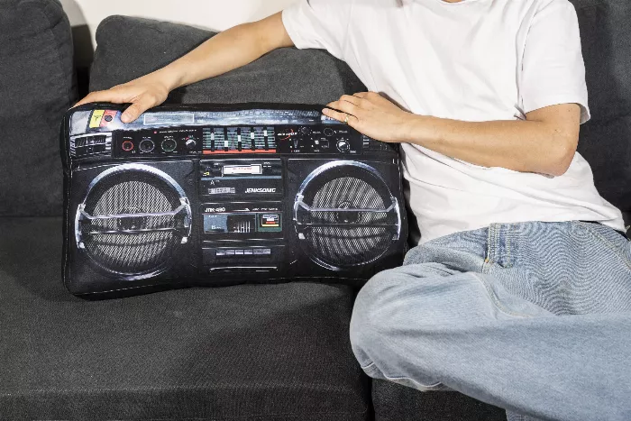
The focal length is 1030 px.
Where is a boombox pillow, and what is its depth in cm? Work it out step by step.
Position in the image: (224, 198)
Endpoints: (64, 198), (402, 201)
Apparent size = sqrt((402 - 64)**2 + (201 - 198)**2) = 338 px
Real size ~ 57.1 cm
Distance from the camera = focal length * real size / apparent size = 1030 * 57.1 / 338 = 174.0 cm
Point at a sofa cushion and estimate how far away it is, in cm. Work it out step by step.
Position in the image: (233, 86)
Endpoints: (98, 49), (363, 89)
Apparent size = sqrt((363 - 98)**2 + (89 - 49)**2) = 268 px
Real size ~ 49.9 cm
Distance from the camera = focal length * real size / apparent size = 1030 * 49.9 / 268 = 191.8 cm
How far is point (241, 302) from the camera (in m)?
1.727
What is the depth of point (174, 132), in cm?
173.2
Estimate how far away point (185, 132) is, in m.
1.733
